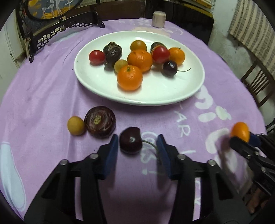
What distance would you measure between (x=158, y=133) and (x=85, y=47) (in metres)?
0.22

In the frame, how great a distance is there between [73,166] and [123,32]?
31.2 cm

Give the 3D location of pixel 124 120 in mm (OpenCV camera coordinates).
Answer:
(-17, 15, 139)

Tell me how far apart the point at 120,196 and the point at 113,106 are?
121mm

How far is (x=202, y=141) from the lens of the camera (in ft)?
0.43

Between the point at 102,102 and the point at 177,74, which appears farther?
the point at 177,74

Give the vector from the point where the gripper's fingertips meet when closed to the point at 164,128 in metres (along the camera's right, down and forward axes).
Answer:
(0.036, -0.009, 0.007)

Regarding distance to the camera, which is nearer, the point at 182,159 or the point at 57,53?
the point at 182,159

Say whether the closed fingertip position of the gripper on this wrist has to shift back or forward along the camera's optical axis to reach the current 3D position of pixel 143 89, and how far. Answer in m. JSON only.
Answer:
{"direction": "forward", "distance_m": 0.032}

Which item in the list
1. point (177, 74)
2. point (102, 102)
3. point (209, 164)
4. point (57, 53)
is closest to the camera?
point (209, 164)

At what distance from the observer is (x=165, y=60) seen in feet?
0.53

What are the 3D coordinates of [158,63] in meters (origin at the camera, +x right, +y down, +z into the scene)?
(0.043, -0.094, 0.202)

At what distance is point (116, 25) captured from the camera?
377 mm

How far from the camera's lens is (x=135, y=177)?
0.343 feet

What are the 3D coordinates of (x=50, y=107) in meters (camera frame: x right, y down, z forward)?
(-0.149, -0.004, 0.136)

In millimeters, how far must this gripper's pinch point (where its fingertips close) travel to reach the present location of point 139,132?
17

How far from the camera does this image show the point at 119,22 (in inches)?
16.15

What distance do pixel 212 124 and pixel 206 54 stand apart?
273 millimetres

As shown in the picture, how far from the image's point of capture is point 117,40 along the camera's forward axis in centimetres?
23.5

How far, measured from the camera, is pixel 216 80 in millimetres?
204

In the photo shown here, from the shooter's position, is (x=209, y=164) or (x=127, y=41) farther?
(x=127, y=41)

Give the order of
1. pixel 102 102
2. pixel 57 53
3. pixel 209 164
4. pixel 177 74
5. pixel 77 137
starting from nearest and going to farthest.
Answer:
pixel 209 164 < pixel 77 137 < pixel 102 102 < pixel 177 74 < pixel 57 53

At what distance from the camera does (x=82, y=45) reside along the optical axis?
25.2cm

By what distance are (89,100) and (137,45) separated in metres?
0.14

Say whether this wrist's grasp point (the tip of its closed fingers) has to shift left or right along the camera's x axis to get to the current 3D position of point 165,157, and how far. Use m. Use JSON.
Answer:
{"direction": "right", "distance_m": 0.025}

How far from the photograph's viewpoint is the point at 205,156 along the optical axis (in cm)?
11.8

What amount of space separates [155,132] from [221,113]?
0.14m
